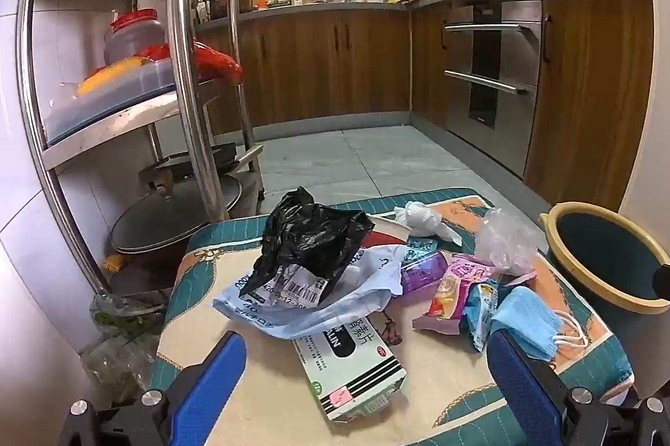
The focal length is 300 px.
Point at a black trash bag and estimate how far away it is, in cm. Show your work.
Location: (309, 234)
Edge pixels: (262, 237), (344, 270)
Size in pixels = √((344 − 262)² + (270 − 237)²) = 88 px
True size ≈ 7.8 cm
Depth = focal length × true size / size in pixels = 300 × 7.8 / 88 = 26.6 cm
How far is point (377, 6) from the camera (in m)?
1.241
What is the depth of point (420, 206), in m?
0.400
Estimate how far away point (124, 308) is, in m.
0.447
